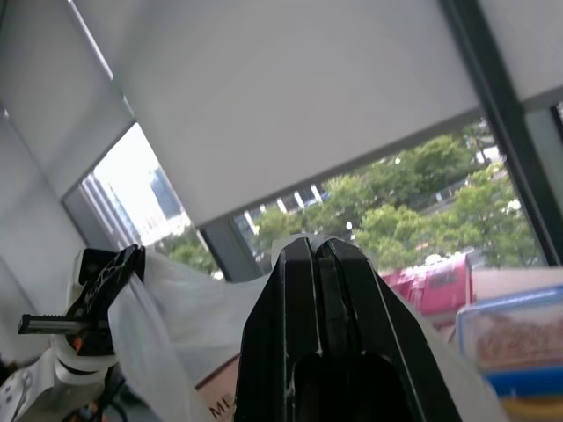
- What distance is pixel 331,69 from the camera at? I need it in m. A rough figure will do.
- 0.84 metres.
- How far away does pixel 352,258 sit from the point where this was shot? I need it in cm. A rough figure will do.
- 8 centimetres.
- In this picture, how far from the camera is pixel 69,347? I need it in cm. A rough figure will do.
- 27 centimetres.
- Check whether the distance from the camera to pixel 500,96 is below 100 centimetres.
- Yes.
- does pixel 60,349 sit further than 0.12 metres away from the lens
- Yes.
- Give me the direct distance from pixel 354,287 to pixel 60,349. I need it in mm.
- 281 millimetres.
